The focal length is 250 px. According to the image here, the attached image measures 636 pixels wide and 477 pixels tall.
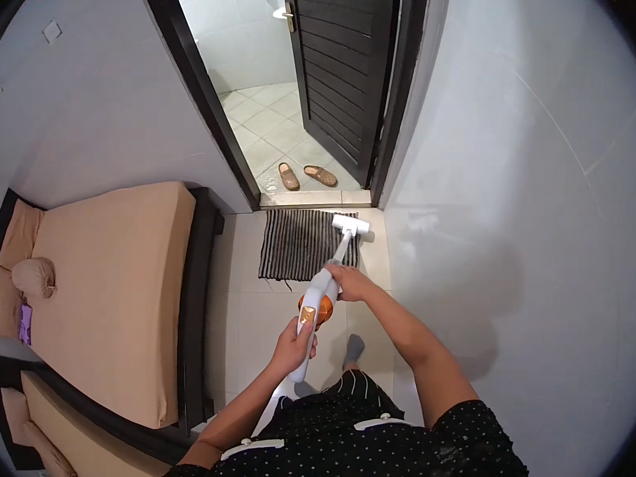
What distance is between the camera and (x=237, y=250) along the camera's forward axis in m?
1.386

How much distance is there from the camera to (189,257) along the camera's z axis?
103.5 centimetres

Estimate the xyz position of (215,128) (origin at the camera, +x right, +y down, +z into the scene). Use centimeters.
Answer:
(-41.2, -45.2, 86.2)

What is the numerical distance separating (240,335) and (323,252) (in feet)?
2.209

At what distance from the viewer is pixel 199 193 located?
1148 millimetres

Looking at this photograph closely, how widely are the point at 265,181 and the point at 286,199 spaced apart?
204mm

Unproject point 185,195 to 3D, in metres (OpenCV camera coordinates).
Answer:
(-0.625, -0.207, 1.022)

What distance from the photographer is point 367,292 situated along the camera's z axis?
50.5 cm

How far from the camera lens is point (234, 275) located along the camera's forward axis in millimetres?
1326

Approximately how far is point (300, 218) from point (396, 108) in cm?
86.6

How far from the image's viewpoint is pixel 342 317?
4.080 feet

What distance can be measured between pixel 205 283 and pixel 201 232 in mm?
264

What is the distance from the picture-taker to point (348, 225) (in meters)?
1.339

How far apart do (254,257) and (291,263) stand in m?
0.216

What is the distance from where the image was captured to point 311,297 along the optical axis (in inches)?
16.96

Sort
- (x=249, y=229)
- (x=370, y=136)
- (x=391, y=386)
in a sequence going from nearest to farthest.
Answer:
(x=391, y=386), (x=370, y=136), (x=249, y=229)

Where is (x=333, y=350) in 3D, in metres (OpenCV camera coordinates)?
(0.084, 0.579, 1.173)

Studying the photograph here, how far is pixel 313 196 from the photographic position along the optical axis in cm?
148.6

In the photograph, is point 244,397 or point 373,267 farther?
point 373,267

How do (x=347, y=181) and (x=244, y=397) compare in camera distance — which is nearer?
(x=244, y=397)

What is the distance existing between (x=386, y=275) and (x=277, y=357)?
989 millimetres

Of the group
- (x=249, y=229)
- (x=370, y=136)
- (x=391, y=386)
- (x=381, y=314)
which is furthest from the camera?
(x=249, y=229)

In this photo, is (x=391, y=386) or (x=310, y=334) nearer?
(x=310, y=334)
